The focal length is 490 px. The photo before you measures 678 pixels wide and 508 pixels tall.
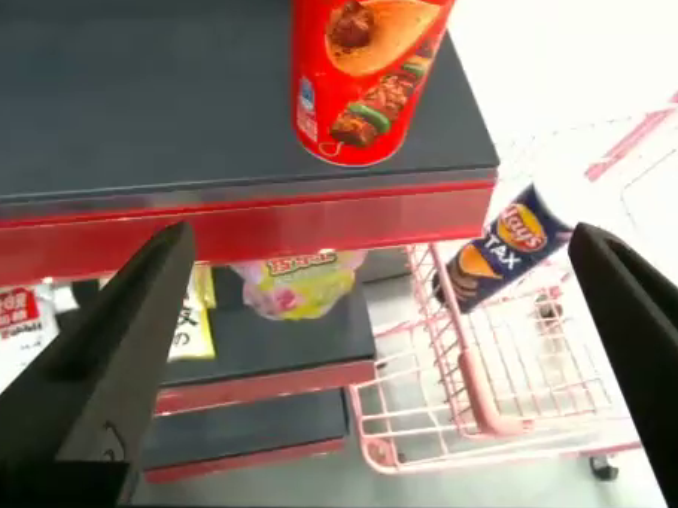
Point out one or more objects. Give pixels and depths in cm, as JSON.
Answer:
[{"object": "red can", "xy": [367, 69], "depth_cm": 18.9}]

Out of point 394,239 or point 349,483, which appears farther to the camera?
point 349,483

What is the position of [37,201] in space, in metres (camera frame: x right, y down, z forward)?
(-0.135, -0.023, 0.219)

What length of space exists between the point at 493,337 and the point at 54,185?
1.139m

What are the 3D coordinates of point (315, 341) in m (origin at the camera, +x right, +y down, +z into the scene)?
(-0.031, 0.115, 0.637)

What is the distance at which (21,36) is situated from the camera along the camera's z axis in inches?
10.83

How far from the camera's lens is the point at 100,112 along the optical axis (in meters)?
0.251

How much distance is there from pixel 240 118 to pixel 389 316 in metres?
1.013

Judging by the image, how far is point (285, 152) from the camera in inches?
9.71

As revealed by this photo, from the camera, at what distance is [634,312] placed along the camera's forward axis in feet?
0.305

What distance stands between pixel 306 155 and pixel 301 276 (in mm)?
326

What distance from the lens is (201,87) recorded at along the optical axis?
0.875ft

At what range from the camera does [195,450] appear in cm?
91.5

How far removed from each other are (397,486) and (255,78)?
3.235ft

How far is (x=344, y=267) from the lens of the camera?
0.574 meters

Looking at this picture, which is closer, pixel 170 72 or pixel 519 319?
pixel 170 72

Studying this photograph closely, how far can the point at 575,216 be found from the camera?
1.314ft

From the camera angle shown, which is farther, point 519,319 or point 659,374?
point 519,319
